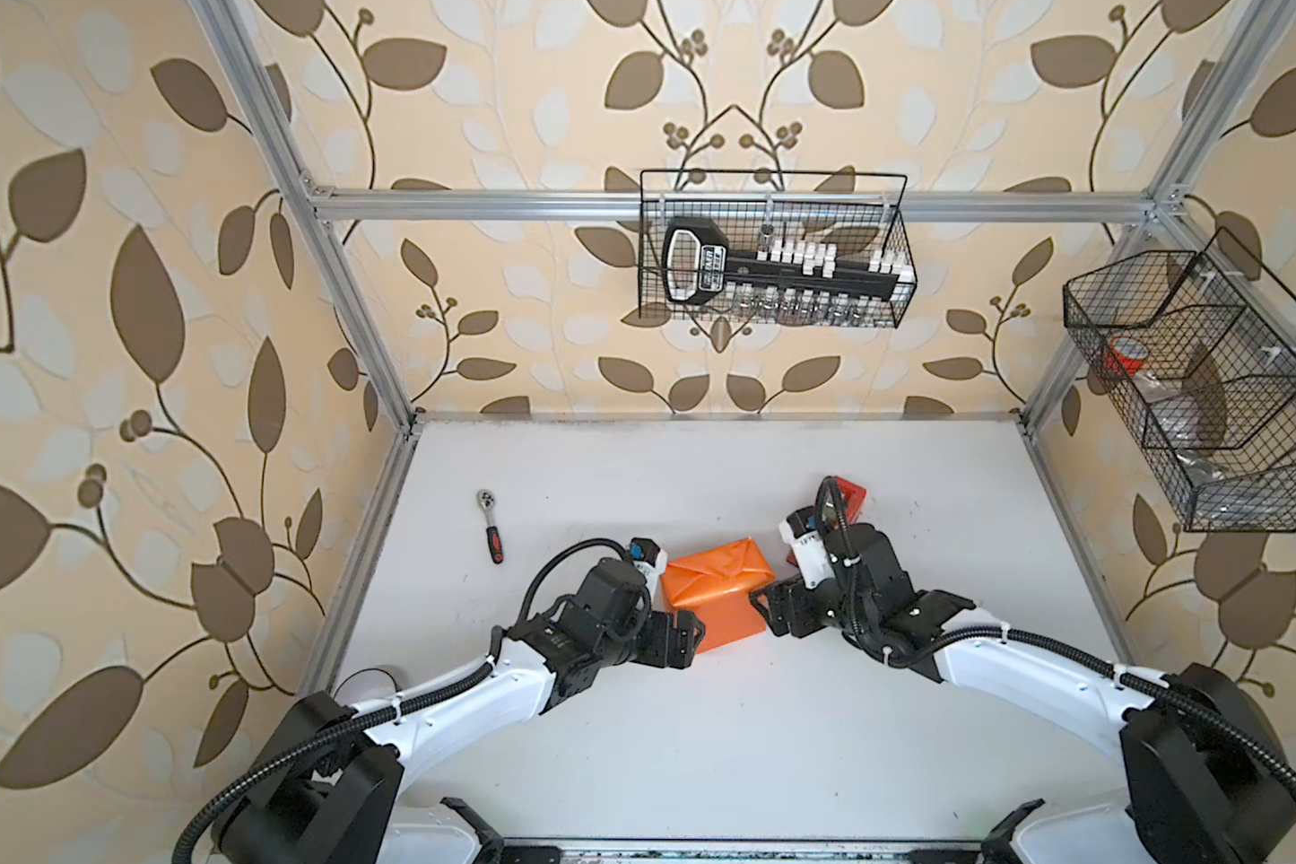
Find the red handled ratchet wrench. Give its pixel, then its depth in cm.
(486, 500), 108.8 cm
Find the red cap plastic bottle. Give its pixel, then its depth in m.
(1180, 413), 0.803 m
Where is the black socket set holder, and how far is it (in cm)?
(697, 261), 85.2 cm
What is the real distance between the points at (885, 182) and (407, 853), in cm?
96.4
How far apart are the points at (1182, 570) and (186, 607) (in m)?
1.258
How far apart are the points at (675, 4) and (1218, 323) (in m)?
0.751
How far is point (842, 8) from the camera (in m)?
0.762
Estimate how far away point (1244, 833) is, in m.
0.427
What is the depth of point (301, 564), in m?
0.964
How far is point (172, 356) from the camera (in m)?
0.725
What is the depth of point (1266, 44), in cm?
76.1
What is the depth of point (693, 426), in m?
1.226
